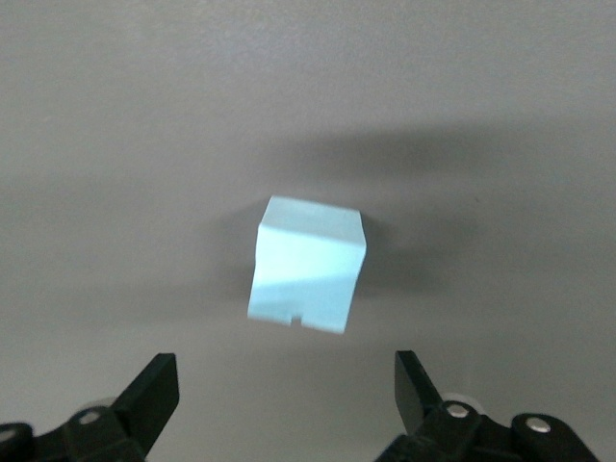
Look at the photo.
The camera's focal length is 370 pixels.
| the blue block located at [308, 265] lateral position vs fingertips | 0.9 centimetres right |
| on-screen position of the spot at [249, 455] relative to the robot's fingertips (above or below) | Below |
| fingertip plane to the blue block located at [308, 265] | 4.7 centimetres |
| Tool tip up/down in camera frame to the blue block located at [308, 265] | Up |
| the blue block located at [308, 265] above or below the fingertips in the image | Above |
